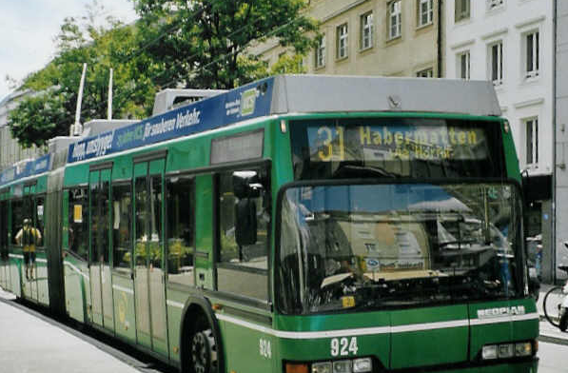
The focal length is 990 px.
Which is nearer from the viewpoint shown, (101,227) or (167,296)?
(167,296)

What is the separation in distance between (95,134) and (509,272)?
739 centimetres

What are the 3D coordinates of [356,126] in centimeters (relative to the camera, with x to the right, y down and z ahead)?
(52, -43, 706)

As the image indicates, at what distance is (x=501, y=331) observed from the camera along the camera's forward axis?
7155 millimetres

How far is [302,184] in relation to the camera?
22.3ft

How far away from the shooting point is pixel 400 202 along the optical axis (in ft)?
22.7

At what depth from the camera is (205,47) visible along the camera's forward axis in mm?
32848

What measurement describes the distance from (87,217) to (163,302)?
3.65m

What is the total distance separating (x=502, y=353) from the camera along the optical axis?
7171mm

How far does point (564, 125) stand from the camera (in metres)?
25.2

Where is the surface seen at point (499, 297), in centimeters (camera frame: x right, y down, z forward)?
(158, 81, 719)

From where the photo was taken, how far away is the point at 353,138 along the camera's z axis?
23.0ft

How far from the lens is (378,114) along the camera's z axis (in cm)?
714

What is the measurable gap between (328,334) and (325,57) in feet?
118

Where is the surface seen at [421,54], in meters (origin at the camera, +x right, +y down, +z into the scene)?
(4.65, -4.44, 33.29)

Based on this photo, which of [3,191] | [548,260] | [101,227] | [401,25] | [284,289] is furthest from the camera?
[401,25]

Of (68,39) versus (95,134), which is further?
(68,39)

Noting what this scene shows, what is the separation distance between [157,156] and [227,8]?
23.3m

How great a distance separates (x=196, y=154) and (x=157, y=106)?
11.3 feet

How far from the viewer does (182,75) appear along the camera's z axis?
33.8 m

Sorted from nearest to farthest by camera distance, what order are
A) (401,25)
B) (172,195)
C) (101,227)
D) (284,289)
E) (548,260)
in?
(284,289) → (172,195) → (101,227) → (548,260) → (401,25)

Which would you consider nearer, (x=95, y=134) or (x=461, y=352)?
(x=461, y=352)

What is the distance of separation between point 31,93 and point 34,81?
1985 millimetres
